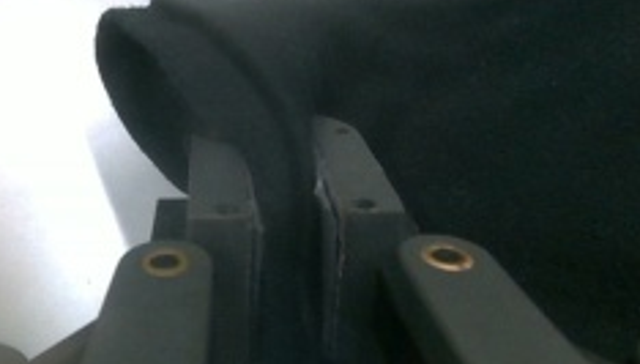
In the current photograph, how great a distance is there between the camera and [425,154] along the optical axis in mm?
157

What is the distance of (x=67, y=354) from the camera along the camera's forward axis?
63 mm

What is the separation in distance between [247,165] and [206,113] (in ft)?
0.044

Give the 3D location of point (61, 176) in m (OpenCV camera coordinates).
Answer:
(-0.065, -0.001, 0.143)

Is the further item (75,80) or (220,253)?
(75,80)

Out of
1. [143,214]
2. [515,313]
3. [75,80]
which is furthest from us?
[75,80]

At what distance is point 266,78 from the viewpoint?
108mm

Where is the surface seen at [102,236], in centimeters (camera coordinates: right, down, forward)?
(-5.1, 1.3, 13.5)

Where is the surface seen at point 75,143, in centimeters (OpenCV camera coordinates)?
(-6.4, -1.0, 14.9)

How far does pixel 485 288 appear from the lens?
70 millimetres

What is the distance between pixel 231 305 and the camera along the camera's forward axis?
80mm

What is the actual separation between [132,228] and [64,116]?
42 millimetres

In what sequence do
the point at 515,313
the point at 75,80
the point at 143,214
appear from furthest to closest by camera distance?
the point at 75,80 > the point at 143,214 > the point at 515,313

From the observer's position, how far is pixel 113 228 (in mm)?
136

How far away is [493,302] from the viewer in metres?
0.068

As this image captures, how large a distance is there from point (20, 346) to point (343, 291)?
3.01 inches

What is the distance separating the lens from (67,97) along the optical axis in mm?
158

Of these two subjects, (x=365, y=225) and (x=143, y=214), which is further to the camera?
(x=143, y=214)

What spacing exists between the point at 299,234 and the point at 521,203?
0.240 ft

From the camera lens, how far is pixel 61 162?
145 mm

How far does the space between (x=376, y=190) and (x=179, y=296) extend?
3.3 cm

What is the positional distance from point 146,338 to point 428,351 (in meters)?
0.029

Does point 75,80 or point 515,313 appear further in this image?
point 75,80
